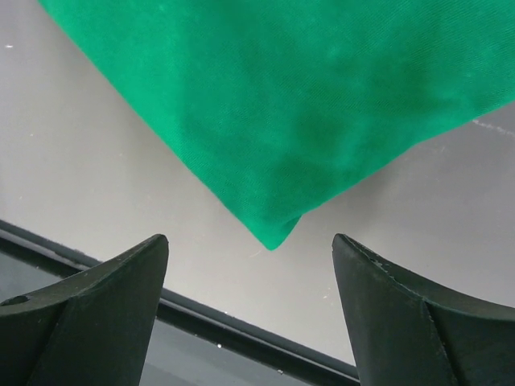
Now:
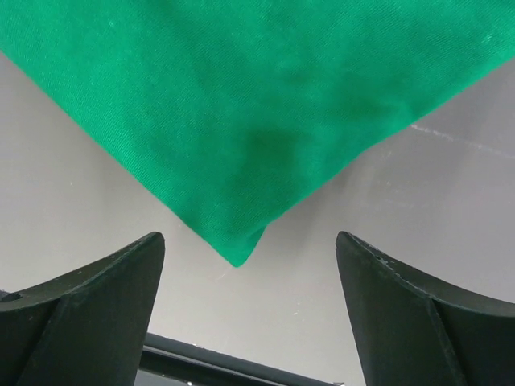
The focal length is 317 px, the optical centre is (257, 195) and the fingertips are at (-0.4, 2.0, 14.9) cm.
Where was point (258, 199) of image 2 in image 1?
[296, 189]
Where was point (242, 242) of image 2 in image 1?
[277, 228]
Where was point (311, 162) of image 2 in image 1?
[354, 155]
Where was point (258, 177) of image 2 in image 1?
[298, 166]
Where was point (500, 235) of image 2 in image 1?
out of view
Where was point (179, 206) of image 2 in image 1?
[218, 188]
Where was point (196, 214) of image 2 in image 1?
[234, 197]
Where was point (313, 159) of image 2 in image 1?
[357, 152]
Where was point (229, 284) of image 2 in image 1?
[262, 262]
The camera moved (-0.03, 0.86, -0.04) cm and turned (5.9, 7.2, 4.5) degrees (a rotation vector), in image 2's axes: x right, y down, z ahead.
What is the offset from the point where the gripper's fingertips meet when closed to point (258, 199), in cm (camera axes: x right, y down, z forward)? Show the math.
In image 1: (296, 189)
Lens distortion: small
Without the rotation = (296, 189) rotated by (-5.9, -7.2, -4.5) degrees = (257, 220)
Shift in y = 220 − 199 = 21 px
Pixels from centre = 220 − 195 = 25 px
Depth = (focal length × move down − pixels from centre × move ahead) ÷ shift = (317 × 0.86 − 25 × (-0.04)) ÷ 21 = (272.62 − (-1)) ÷ 21 = 273.62 ÷ 21 = 13.0 cm
Right of the camera = (x − centre x) × depth ÷ focal length = (258 − 257) × 13.0 ÷ 317 = 0.0 cm
Down from the camera = (y − centre y) × depth ÷ focal length = (199 − 195) × 13.0 ÷ 317 = 0.2 cm
From the fingertips = (right, down, depth) − fingertips = (0.0, 0.2, 13.0) − (-0.4, 2.0, 14.9) = (0.4, -1.8, -1.9) cm
Would closing now pinch that exact spot? no
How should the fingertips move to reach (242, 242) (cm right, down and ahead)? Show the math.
In image 1: (277, 228)
Lens distortion: small
Without the rotation = (277, 228) rotated by (-5.9, -7.2, -4.5) degrees = (241, 261)
Shift in y = 261 − 242 = 19 px
Pixels from centre = 261 − 195 = 66 px
Depth = (focal length × move down − pixels from centre × move ahead) ÷ shift = (317 × 0.86 − 66 × (-0.04)) ÷ 19 = (272.62 − (-2.64)) ÷ 19 = 275.26 ÷ 19 = 14.5 cm
Right of the camera = (x − centre x) × depth ÷ focal length = (242 − 257) × 14.5 ÷ 317 = -0.7 cm
Down from the camera = (y − centre y) × depth ÷ focal length = (242 − 195) × 14.5 ÷ 317 = 2.1 cm
From the fingertips = (right, down, depth) − fingertips = (-0.7, 2.1, 14.5) − (-0.4, 2.0, 14.9) = (-0.3, 0.1, -0.4) cm
Would closing now pinch that exact spot? yes
